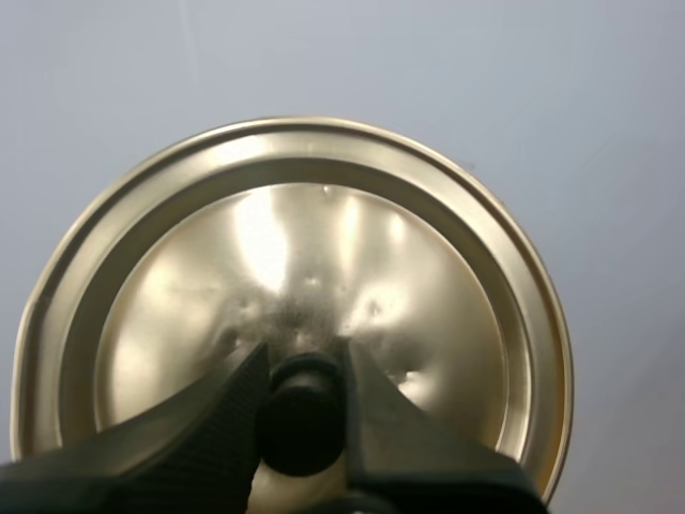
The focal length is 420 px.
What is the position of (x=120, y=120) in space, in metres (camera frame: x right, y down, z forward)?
(-0.158, -0.093, 0.283)

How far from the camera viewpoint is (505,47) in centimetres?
28.5

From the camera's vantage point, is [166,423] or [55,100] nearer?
[166,423]

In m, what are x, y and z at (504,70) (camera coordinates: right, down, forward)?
(0.107, -0.129, 0.286)

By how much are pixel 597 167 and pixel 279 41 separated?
9.43 inches

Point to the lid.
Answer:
[321,247]

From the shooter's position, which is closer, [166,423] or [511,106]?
[166,423]

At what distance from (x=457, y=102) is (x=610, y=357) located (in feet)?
0.73

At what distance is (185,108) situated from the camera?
0.28m

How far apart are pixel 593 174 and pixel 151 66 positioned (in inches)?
12.47

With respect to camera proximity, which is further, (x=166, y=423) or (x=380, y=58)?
(x=380, y=58)

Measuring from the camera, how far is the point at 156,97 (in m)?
0.28

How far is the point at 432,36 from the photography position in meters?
0.28

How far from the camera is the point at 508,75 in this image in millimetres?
287

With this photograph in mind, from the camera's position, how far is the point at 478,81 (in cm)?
28.6

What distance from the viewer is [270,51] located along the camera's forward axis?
288 millimetres

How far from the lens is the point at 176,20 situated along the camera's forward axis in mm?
285

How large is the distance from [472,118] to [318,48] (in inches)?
4.62
